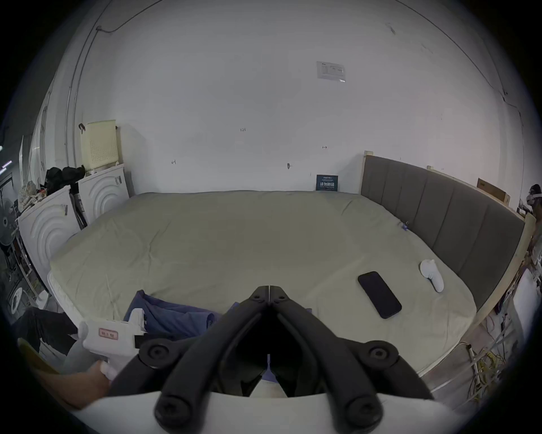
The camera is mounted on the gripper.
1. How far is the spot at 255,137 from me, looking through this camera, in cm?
It's roughly 110.5 centimeters from the lens.
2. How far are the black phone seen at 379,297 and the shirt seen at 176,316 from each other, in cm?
~47.6 centimeters
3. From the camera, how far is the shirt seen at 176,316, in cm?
Roughly 23.2 centimeters.
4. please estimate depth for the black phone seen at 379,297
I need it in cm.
It's about 32.6 centimeters away.
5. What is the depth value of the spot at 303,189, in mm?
Looks like 1256 millimeters.
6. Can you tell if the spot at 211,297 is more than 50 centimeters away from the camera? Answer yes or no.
no
